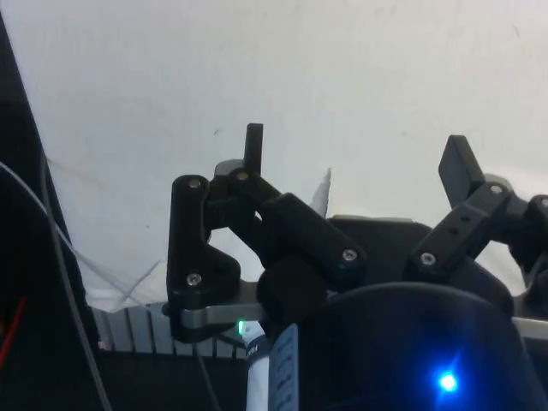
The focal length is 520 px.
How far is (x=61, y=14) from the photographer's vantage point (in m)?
0.554

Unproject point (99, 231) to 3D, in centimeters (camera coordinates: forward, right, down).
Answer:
(79.1, -26.6, 2.6)

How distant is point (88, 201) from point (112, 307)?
10.36 inches

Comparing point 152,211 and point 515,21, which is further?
point 152,211

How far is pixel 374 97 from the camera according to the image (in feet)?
1.991

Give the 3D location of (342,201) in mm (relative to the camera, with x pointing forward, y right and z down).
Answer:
(727, 94, -18)

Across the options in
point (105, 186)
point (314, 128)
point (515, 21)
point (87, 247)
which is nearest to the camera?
point (515, 21)

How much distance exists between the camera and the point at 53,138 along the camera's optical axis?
670 millimetres

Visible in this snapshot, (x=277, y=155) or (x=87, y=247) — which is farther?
(x=87, y=247)

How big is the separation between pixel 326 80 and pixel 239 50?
104 millimetres

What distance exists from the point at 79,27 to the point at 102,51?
3.3cm

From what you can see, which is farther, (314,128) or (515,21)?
(314,128)

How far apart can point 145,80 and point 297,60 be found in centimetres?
17.8

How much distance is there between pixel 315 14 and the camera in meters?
0.541

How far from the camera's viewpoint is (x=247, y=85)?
60.3cm

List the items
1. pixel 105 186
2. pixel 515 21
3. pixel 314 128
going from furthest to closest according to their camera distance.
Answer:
pixel 105 186, pixel 314 128, pixel 515 21

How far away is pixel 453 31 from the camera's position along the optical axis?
0.549 metres

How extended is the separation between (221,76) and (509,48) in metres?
0.315

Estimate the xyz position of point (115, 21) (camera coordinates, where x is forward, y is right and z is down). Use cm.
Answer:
(55.7, -17.0, -20.5)

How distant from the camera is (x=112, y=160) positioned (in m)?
0.691

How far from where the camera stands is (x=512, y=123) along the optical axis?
2.057 ft

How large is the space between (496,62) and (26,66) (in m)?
0.526

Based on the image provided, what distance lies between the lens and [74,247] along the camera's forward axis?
32.27 inches
